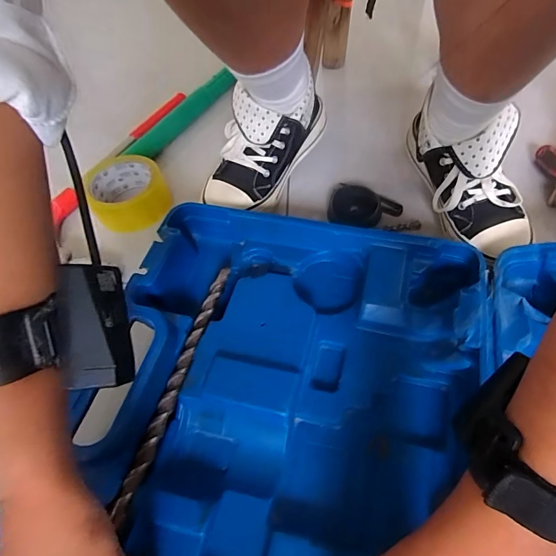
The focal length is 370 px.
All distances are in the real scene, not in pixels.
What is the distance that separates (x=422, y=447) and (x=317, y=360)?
128 millimetres

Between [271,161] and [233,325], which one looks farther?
[271,161]

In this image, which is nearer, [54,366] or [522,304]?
[54,366]

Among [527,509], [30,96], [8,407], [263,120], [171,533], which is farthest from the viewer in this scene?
[263,120]

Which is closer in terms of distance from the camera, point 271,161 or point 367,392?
point 367,392

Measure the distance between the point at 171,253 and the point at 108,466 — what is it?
214mm

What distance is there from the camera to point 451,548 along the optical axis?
6.73 inches

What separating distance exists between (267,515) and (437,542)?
161 mm

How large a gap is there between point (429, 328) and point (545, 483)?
0.226 meters

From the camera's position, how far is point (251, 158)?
1.556ft

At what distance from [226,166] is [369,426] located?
0.363m

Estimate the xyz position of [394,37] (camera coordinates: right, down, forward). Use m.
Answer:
(0.214, -0.436, 0.671)

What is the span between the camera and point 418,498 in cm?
28.8

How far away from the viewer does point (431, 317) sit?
363 millimetres

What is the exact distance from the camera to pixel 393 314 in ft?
1.194

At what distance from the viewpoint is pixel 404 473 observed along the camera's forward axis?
0.300 metres

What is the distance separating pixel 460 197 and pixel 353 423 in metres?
0.270

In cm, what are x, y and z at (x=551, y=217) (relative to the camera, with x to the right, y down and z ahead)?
(38.0, -8.5, 47.8)

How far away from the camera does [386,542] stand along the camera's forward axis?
0.276m

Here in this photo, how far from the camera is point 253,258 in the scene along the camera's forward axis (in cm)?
45.1

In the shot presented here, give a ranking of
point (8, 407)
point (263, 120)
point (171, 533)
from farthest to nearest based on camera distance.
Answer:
point (263, 120) → point (171, 533) → point (8, 407)

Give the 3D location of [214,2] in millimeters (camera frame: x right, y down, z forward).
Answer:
(-38, -173, 247)

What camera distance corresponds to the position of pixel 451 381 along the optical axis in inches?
13.32
